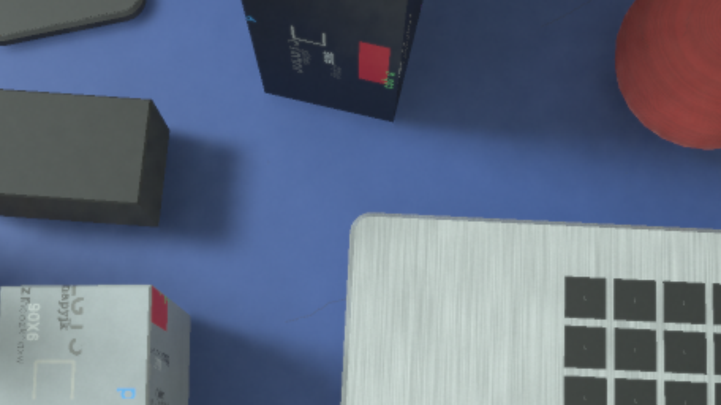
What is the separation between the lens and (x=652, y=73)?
0.395 metres

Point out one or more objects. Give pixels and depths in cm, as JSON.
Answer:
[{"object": "box", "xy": [60, 157], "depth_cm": 39.7}]

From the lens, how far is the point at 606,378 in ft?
1.337

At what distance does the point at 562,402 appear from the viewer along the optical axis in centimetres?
40.6

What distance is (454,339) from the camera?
0.412 meters

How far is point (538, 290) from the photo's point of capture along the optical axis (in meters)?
0.416

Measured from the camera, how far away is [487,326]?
1.354ft
